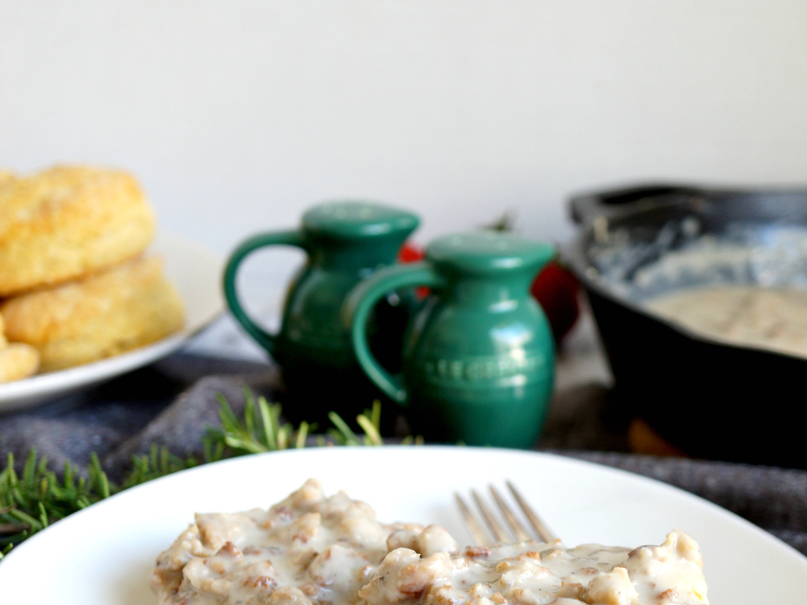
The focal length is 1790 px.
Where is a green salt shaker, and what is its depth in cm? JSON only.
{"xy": [321, 303], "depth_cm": 68.3}
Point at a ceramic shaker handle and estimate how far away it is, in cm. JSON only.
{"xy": [366, 307], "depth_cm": 63.1}
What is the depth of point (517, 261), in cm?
62.1
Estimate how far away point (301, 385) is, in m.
0.694
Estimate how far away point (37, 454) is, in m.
0.617
